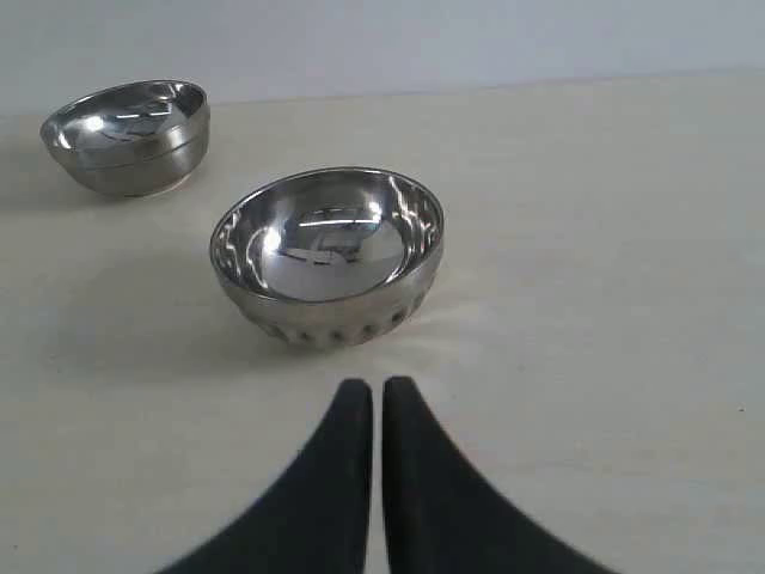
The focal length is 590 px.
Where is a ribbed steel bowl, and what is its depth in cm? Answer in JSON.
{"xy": [325, 255], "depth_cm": 36.4}
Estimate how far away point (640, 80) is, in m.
0.628
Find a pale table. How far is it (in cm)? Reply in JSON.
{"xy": [620, 359], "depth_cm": 33.3}
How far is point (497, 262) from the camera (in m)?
0.410
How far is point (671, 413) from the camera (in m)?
0.303
